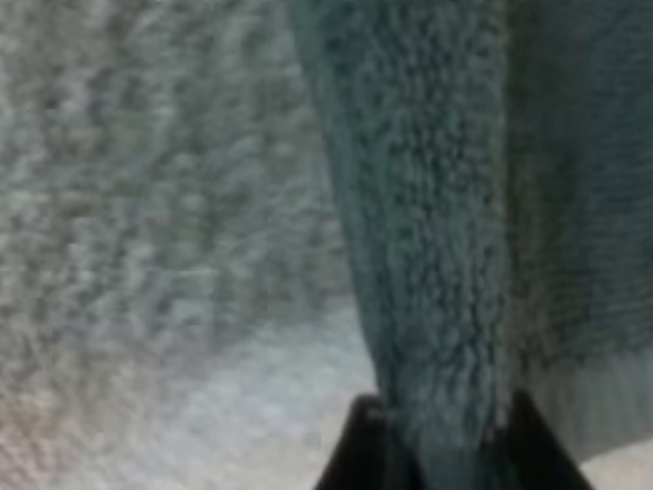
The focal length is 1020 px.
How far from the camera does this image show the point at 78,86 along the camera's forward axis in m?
0.176

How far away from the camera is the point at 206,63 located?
0.186m

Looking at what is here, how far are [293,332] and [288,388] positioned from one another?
11 mm

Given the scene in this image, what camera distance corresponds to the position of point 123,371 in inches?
7.33

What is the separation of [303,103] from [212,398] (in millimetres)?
58

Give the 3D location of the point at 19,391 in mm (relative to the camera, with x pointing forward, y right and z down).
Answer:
(179, -51, 25)

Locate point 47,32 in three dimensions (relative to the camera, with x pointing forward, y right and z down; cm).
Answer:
(17.3, -4.6, -3.5)

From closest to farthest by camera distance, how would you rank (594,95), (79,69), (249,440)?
(594,95)
(79,69)
(249,440)

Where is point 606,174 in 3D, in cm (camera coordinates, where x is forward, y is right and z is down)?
(15.7, 4.4, -1.1)

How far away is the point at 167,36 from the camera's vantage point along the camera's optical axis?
0.182 metres

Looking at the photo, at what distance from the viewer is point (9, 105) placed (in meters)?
0.171

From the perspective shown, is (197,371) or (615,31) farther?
(197,371)

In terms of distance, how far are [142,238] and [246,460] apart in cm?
4.8

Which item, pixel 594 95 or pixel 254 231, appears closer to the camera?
pixel 594 95

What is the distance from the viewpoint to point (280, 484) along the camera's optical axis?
20.4 cm

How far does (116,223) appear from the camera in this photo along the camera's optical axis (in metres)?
0.182

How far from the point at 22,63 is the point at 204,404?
0.069 metres

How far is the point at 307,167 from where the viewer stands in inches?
7.79

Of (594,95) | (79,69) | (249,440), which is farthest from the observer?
(249,440)

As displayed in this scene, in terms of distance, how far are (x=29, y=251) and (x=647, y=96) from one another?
10.5 centimetres

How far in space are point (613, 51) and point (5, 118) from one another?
98 millimetres

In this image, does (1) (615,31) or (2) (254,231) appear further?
(2) (254,231)

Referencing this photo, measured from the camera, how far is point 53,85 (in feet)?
0.571
